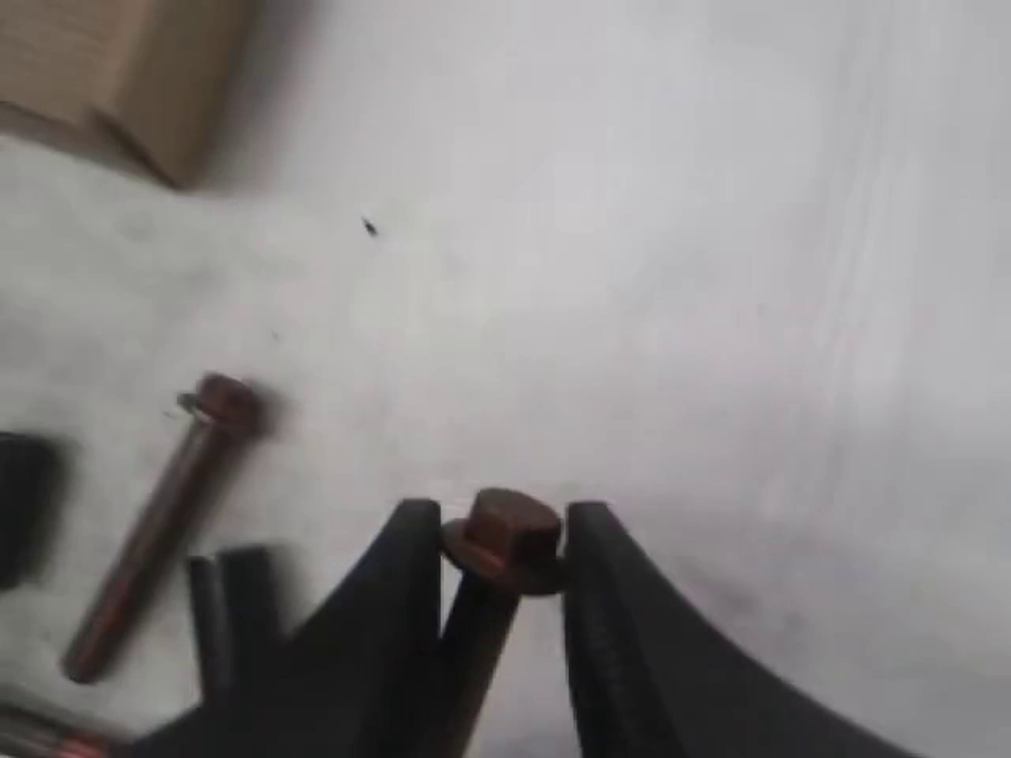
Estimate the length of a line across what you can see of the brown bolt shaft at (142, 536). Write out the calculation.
Actual size ≈ 7.7 cm
Edge pixels: (63, 665), (238, 381)
Size in the image = √((238 - 63)² + (665 - 381)²) = 334 px
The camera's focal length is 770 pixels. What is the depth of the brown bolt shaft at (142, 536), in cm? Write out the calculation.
Depth = focal length · actual size / size in the image = 770 · 7.7 / 334 = 17.8 cm
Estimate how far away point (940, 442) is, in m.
0.195
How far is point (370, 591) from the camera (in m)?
0.088
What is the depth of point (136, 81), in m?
0.170
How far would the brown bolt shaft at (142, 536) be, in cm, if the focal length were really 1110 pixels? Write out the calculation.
Depth = focal length · actual size / size in the image = 1110 · 7.7 / 334 = 25.6 cm
